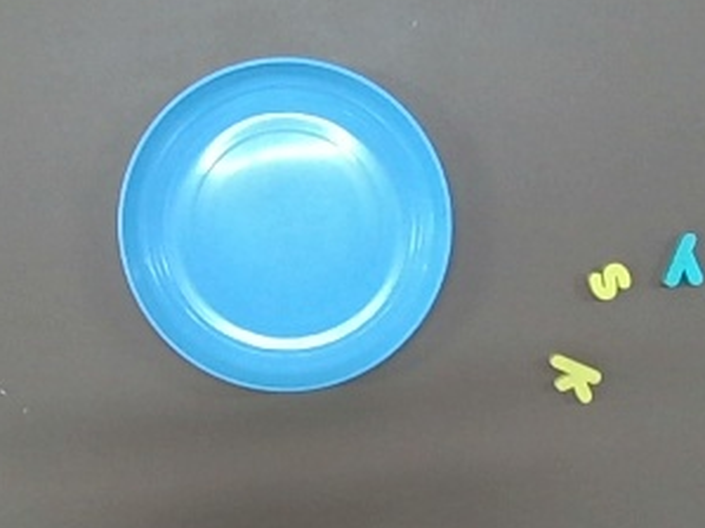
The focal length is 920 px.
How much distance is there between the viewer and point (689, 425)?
1.925ft

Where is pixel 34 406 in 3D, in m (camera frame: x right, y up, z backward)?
(-0.203, -0.091, -0.566)

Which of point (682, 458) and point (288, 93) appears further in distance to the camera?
point (682, 458)

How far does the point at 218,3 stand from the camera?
0.554m

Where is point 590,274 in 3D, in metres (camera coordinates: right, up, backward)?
(0.147, -0.007, -0.576)

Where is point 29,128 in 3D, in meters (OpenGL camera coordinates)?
(-0.198, 0.083, -0.553)

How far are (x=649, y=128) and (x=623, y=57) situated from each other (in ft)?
0.149

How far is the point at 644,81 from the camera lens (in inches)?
22.44

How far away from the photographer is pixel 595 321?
579 millimetres

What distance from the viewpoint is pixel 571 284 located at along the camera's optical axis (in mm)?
577

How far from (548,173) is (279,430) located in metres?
0.231

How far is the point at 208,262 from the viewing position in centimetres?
55.7

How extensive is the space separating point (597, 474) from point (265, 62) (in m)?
0.330

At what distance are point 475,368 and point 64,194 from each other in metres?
0.277

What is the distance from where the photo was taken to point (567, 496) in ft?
1.924

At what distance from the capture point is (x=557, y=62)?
1.858 feet

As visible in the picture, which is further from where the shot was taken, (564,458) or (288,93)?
(564,458)

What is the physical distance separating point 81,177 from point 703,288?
0.392 metres

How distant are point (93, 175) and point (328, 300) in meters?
0.164

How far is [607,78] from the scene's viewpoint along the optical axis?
56.9cm
